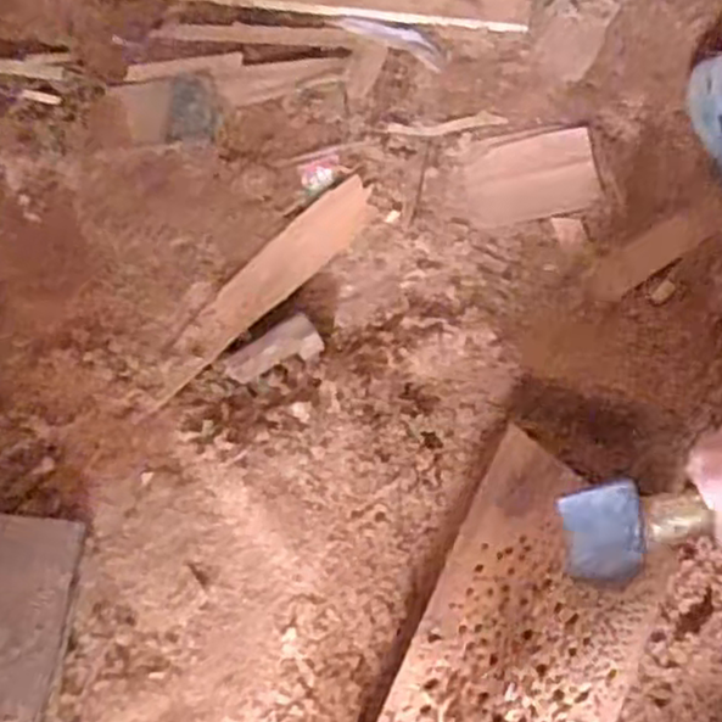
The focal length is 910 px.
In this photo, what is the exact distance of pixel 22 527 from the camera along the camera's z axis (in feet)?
2.106

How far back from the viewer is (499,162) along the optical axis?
757 mm

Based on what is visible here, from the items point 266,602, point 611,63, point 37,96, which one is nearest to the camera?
point 266,602

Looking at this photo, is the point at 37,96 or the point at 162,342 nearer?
the point at 162,342

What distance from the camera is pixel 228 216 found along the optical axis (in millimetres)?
768

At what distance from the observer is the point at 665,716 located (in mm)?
553

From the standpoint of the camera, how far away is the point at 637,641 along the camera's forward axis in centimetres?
52.6

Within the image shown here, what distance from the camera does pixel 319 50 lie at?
32.38 inches

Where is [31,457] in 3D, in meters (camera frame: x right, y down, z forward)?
(-0.237, 0.069, 0.690)

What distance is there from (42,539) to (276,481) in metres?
0.160

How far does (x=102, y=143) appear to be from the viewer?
0.817m

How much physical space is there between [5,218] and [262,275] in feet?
0.776

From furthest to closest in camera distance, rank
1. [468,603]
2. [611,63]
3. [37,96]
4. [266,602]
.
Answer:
[37,96] → [611,63] → [266,602] → [468,603]

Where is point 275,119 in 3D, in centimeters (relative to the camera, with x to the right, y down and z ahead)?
(-7.3, -21.1, 79.7)

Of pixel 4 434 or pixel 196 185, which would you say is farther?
pixel 196 185

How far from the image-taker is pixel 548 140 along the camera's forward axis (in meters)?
0.757

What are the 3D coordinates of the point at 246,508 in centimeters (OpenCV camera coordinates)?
(-7.7, 10.1, 64.2)

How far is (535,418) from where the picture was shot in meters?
0.657

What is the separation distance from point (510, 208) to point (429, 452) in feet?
0.724

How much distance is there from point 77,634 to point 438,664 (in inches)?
9.46

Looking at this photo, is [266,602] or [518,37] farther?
[518,37]

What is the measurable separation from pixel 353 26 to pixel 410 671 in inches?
22.29

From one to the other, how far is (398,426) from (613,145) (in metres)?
0.309
